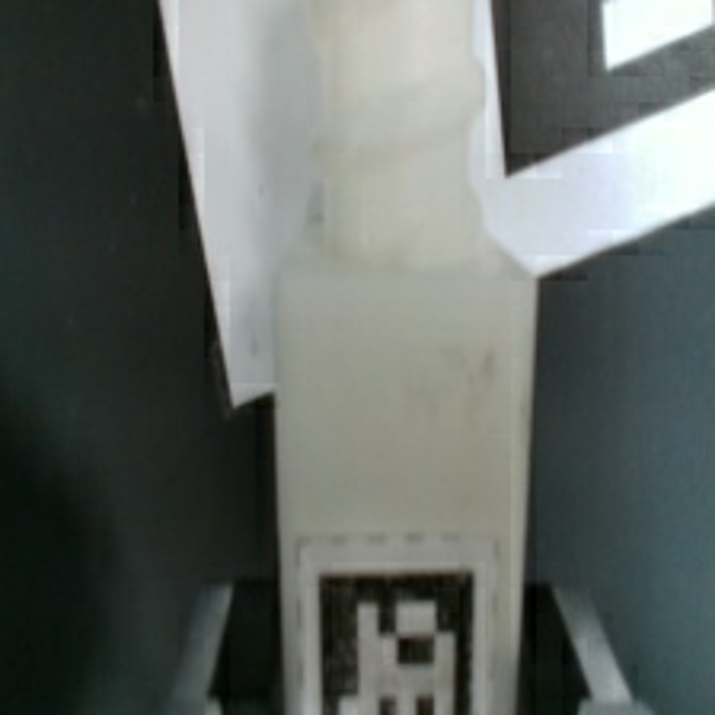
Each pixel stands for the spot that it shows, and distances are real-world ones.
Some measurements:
What distance is there between the point at (231, 403) and the point at (138, 595)?
Answer: ~1.1in
How far from the camera would you say the point at (620, 237) is?
Answer: The depth is 3.4in.
Quick one: depth of the point at (349, 681)?
Answer: About 2.4in.
Estimate how far from the lens the point at (592, 132) is.
Answer: It's about 3.3in away.
Could you tell me how far apart the point at (697, 49) and the point at (592, 132) really are?
Answer: 0.7in
What distance separates the point at (697, 49) from the camera?
Answer: It's 3.3in away.
distance the point at (550, 221) and the point at (349, 681)
Answer: Roughly 2.2in.
How far does the camera sit from the point at (550, 221)?
Answer: Around 3.4in.
